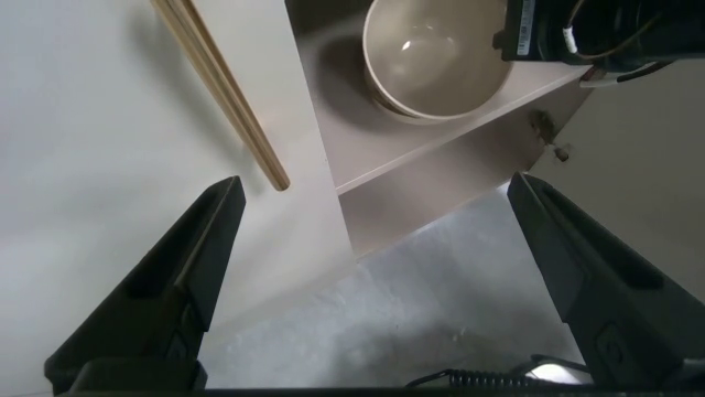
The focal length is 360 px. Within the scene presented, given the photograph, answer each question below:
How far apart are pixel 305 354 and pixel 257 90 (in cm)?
65.5

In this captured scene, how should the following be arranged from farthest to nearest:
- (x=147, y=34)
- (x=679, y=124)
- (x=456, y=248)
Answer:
1. (x=456, y=248)
2. (x=679, y=124)
3. (x=147, y=34)

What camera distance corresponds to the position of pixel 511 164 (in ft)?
2.344

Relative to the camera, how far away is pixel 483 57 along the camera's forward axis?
0.374 metres

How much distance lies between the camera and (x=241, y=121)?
0.521ft

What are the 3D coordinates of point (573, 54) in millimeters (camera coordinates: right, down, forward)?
(157, -105, 254)

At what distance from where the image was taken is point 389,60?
0.411 m

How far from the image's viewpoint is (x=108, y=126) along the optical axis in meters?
0.158

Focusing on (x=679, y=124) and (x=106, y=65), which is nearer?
(x=106, y=65)

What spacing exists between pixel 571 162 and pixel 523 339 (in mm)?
359

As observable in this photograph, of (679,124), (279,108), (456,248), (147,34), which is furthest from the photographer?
(456,248)

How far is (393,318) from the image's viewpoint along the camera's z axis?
0.724 meters

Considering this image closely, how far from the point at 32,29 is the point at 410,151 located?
34.6 centimetres

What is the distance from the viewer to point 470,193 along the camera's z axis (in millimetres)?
706

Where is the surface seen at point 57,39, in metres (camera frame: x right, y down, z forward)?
(-0.101, -0.056, 0.123)

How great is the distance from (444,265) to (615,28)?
56.9 centimetres

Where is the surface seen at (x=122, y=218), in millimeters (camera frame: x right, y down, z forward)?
(-138, 9, 215)

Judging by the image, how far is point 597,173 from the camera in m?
0.576

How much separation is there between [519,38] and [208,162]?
233 mm

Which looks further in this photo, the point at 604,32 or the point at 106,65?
the point at 604,32

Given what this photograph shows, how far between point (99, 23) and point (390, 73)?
332 millimetres

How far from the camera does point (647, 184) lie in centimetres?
50.5

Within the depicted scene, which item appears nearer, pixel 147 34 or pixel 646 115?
pixel 147 34
